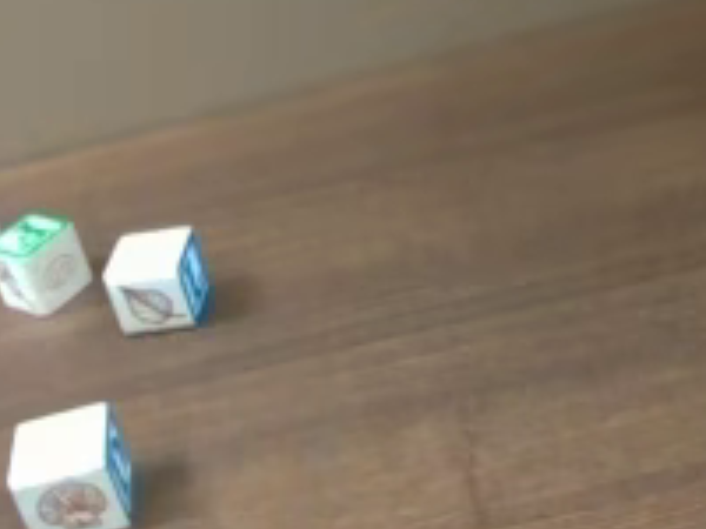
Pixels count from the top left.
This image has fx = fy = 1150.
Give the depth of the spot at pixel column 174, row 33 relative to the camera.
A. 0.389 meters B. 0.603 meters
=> B. 0.603 meters
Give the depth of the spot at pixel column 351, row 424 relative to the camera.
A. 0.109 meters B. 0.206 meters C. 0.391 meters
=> C. 0.391 meters
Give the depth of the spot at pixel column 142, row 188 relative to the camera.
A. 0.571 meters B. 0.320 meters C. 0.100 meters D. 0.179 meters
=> A. 0.571 meters
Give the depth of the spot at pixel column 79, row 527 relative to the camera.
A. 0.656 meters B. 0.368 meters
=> B. 0.368 meters
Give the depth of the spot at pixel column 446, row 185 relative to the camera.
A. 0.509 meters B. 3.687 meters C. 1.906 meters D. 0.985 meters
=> A. 0.509 meters
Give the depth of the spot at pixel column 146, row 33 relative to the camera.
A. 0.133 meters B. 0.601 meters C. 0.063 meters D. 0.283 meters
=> B. 0.601 meters
